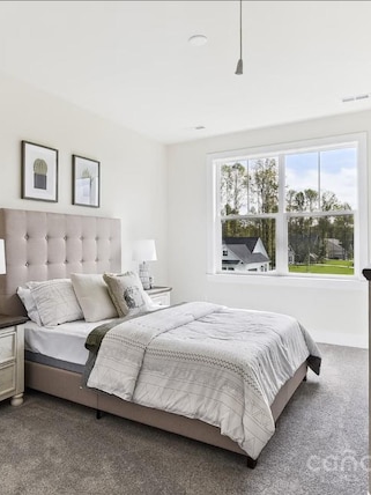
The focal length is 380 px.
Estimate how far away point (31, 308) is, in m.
3.113
